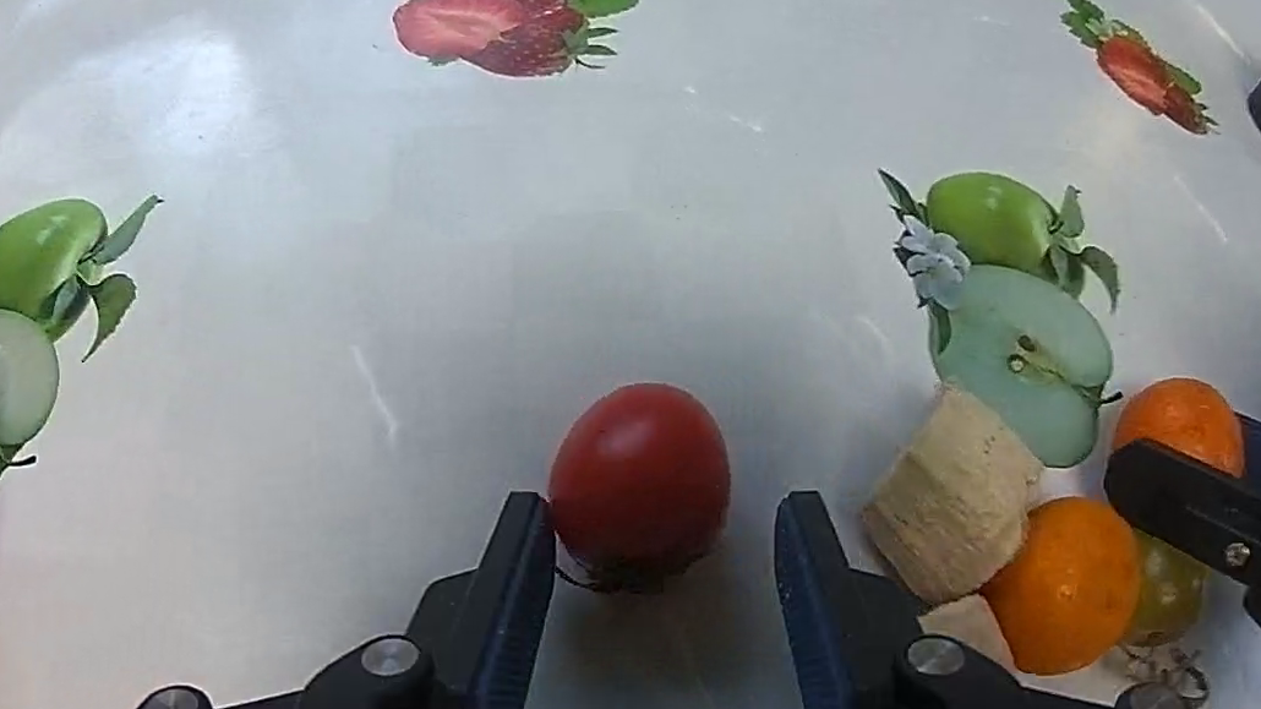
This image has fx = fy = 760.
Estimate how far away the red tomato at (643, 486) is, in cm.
12.0
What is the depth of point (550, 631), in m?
0.127
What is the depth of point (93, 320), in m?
0.142
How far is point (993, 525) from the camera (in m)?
0.118
